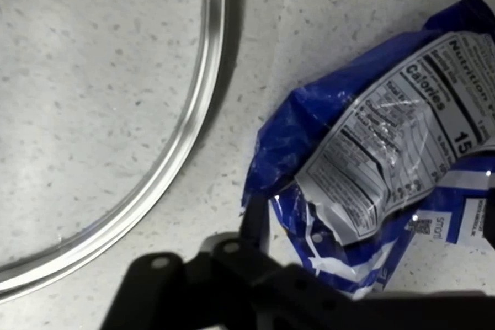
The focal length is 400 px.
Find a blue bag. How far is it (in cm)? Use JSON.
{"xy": [389, 142], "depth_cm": 16.1}
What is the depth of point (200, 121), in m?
0.184
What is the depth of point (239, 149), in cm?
19.3
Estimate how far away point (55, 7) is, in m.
0.159
